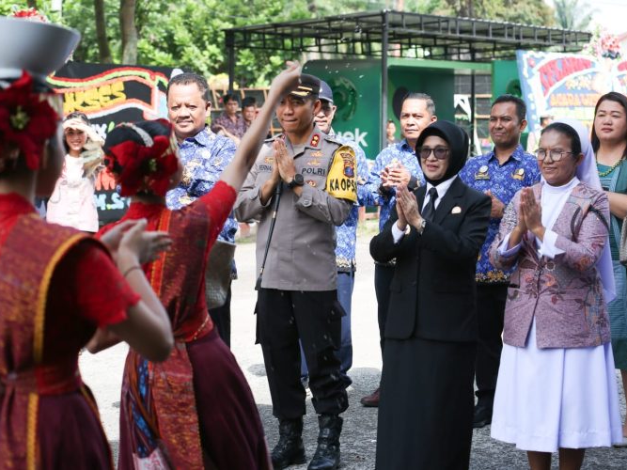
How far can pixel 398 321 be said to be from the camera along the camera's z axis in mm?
5081

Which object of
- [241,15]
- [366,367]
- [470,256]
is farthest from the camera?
[241,15]

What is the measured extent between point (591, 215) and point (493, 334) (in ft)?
5.72

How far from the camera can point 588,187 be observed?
17.2 ft

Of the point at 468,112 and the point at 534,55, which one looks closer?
the point at 534,55

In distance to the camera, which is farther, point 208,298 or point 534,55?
point 534,55

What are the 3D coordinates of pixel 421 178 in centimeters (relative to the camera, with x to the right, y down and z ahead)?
(75, -39, 691)

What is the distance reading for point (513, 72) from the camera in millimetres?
20861

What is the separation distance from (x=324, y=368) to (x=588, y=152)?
1.88 metres

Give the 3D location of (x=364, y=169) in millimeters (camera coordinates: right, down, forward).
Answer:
(357, -460, 7007)

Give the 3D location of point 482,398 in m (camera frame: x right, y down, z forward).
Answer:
(1.15, 1.11, 6.77)

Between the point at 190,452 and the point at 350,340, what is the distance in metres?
3.77

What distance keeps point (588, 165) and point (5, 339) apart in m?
3.63

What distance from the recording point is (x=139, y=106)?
47.2 feet

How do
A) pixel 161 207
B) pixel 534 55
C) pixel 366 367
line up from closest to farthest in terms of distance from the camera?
pixel 161 207 < pixel 366 367 < pixel 534 55

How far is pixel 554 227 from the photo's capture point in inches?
205

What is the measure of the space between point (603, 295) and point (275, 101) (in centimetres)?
233

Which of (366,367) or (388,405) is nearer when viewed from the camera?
(388,405)

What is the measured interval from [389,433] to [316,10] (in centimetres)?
4273

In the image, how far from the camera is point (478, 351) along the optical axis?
22.3 ft

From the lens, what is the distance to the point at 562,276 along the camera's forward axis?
5.12 metres

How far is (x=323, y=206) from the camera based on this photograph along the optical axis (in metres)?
5.53

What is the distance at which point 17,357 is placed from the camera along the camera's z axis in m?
2.56
